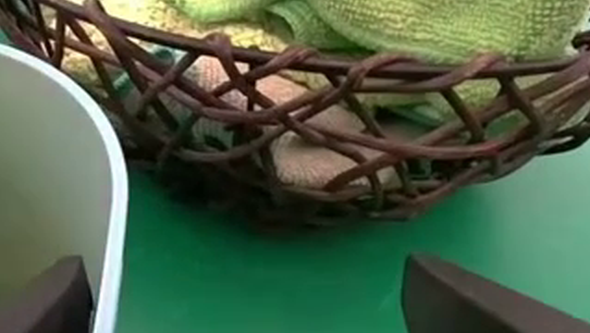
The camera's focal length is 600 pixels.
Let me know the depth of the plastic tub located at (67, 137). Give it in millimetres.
Around 126 mm.
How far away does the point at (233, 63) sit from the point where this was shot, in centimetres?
About 16.1 cm from the camera.
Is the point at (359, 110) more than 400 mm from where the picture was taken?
Nope
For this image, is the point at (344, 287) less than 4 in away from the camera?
Nope
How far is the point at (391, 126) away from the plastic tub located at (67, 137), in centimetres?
About 10.4 cm, straight-line.
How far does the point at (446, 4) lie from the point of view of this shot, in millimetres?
Close to 191 mm.
